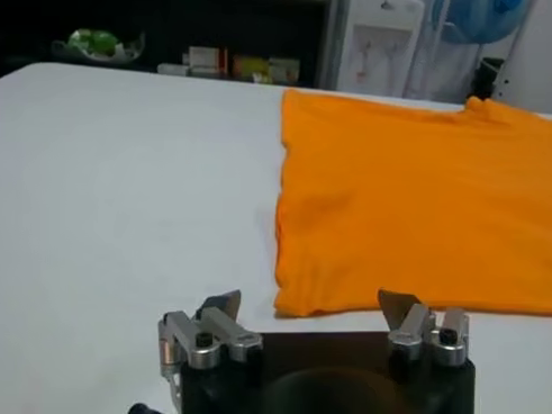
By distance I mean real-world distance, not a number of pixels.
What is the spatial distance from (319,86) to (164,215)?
1586 mm

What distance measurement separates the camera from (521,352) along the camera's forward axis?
232 mm

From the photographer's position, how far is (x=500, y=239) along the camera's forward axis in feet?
1.068

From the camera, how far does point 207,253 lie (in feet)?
0.969

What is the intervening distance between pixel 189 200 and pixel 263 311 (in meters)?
0.143

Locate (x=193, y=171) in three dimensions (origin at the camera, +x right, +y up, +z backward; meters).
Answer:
(-0.085, 0.037, -0.391)

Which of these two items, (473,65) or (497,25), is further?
(473,65)

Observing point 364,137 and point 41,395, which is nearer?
point 41,395

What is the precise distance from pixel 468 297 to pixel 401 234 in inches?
3.03

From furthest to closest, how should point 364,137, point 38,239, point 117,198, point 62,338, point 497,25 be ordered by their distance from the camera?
point 497,25 > point 364,137 > point 117,198 > point 38,239 > point 62,338

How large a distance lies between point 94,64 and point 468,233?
1752 millimetres

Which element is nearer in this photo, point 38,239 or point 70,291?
point 70,291

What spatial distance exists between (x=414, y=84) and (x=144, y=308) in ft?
6.525

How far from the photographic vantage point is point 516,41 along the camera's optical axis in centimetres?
145.2

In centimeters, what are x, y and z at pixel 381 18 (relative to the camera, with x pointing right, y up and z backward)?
(40.8, 72.4, -140.0)

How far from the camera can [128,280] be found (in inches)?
10.56

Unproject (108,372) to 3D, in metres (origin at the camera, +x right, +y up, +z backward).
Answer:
(-0.095, -0.094, -0.213)

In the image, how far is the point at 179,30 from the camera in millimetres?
1790

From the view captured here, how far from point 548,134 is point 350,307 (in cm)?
51.0

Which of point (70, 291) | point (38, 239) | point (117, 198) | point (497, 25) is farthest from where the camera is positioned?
point (497, 25)

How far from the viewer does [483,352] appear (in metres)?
0.231

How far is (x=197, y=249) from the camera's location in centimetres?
29.8

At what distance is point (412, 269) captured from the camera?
28.6 centimetres
